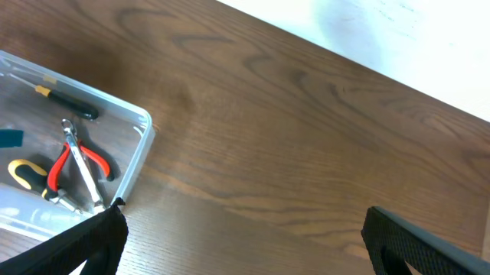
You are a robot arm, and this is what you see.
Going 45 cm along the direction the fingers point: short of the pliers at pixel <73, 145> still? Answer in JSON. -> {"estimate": false}
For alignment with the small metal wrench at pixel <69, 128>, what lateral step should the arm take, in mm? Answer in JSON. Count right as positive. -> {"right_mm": -272}
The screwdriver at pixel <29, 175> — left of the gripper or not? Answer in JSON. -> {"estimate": true}
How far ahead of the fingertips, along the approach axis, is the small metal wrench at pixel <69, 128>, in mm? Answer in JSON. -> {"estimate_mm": 280}
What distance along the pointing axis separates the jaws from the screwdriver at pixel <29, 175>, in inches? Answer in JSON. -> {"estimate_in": 8.7}
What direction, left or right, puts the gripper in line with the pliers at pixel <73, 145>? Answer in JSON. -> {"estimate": "left"}
